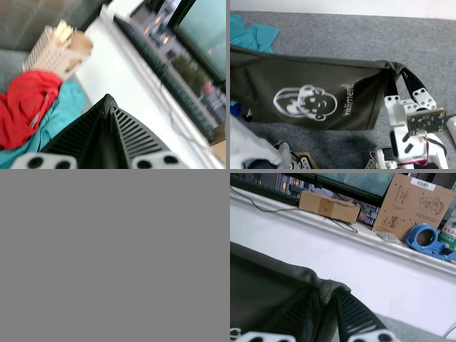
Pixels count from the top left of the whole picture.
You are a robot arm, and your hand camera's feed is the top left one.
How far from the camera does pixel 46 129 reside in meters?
0.390

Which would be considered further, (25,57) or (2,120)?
(25,57)

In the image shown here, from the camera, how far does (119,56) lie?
1.868ft

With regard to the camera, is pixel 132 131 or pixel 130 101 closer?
pixel 132 131

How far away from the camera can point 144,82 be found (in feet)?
1.717

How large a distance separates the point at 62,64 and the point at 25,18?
0.204m

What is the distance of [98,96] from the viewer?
2.035ft

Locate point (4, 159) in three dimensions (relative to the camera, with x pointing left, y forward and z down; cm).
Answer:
(19.9, 31.0, 13.9)

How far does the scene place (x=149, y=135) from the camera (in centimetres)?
9.2

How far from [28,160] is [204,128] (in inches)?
19.02

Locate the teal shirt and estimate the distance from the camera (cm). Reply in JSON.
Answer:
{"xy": [58, 116], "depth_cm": 44.7}

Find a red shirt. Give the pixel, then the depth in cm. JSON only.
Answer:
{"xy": [21, 108], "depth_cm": 38.2}

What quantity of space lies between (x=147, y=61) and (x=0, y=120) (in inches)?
16.40

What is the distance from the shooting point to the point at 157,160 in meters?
0.073

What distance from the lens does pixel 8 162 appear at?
0.313 metres

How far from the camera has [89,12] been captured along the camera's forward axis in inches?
25.96

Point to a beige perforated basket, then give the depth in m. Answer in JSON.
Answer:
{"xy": [55, 46], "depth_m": 0.419}

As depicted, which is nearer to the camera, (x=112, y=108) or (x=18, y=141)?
(x=112, y=108)

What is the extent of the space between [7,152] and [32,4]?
41.9 centimetres

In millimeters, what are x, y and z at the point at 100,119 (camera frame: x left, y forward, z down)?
(8, 115, 24)
